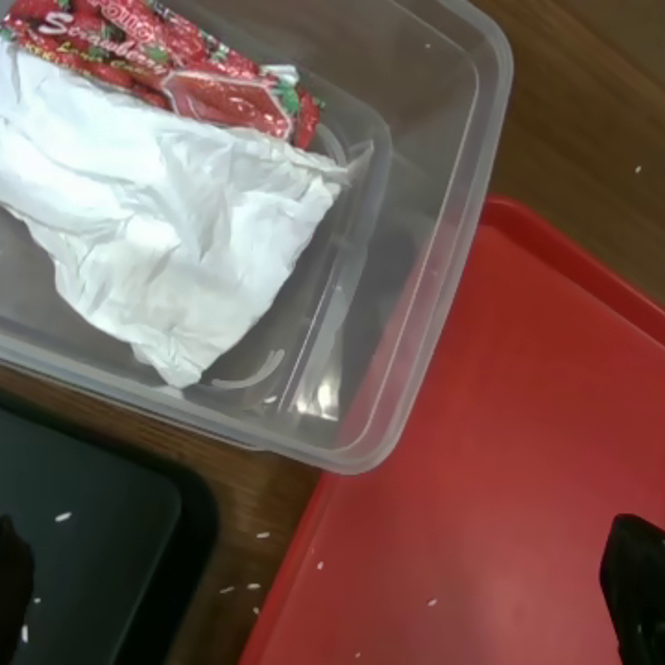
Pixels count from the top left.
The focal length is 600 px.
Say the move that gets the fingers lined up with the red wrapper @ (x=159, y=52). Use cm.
left by 7, then up by 7
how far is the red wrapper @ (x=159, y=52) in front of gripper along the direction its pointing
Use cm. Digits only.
22
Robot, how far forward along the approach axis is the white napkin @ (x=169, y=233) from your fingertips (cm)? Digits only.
18
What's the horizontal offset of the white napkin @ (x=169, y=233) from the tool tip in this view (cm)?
left by 6
